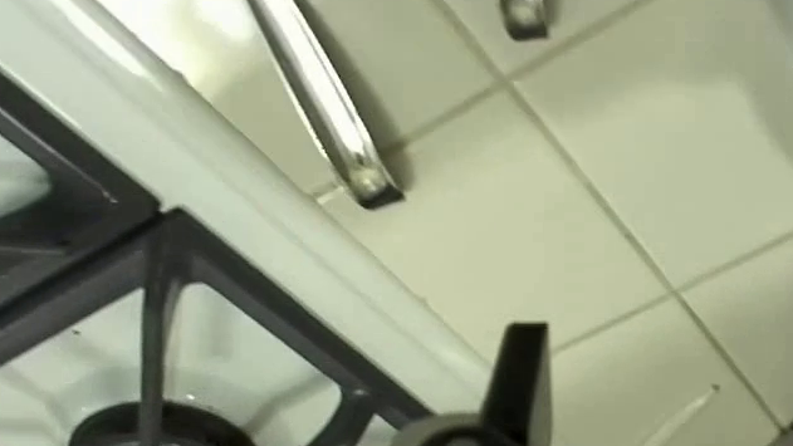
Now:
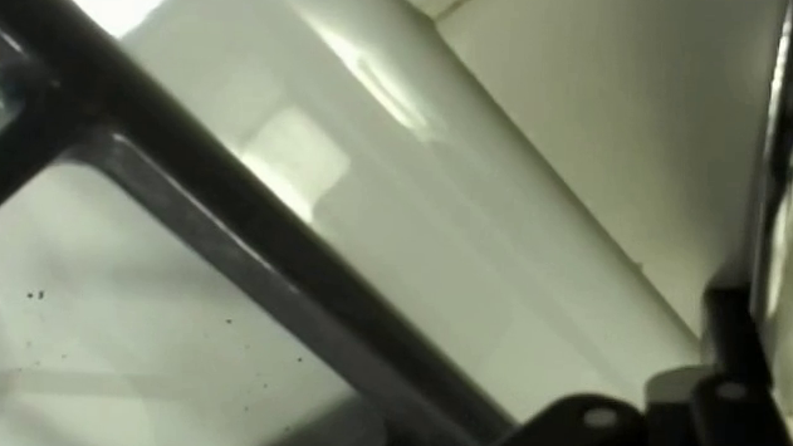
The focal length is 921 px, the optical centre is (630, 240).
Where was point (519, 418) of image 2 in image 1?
[136, 176]
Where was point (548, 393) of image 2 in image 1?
[150, 159]
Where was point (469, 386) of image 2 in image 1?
[97, 152]
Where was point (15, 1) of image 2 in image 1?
out of view
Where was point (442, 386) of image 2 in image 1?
[77, 150]
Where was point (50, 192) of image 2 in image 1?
out of view
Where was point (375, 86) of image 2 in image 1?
out of view
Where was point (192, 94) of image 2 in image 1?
out of view
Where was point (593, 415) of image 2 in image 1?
on the gripper
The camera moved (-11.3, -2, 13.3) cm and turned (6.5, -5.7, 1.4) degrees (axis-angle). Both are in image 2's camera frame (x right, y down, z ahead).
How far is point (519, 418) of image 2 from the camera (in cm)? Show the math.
Same point in image 1: (136, 176)
Lens distortion: small
With the camera's turn undone = (136, 176) rotated by (-6.5, 5.7, -1.4) degrees = (249, 292)
Parallax in x = 249 - 519 = -270 px
Pixels from centre = 249 - 630 = -381 px
Depth = (focal length · move right - pixels from centre · move ahead) / parallax = (921 · (-11.3) - (-381) · 13.3) / (-270) = (-10407.3 - (-5067.3)) / (-270) = -5340 / (-270) = 19.8 cm
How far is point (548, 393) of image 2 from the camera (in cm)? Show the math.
Same point in image 1: (150, 159)
Lens distortion: small
With the camera's turn undone = (150, 159) rotated by (-6.5, 5.7, -1.4) degrees = (262, 275)
Parallax in x = 262 - 548 = -286 px
Pixels from centre = 262 - 630 = -368 px
Depth = (focal length · move right - pixels from centre · move ahead) / parallax = (921 · (-11.3) - (-368) · 13.3) / (-286) = (-10407.3 - (-4894.4)) / (-286) = -5512.9 / (-286) = 19.3 cm
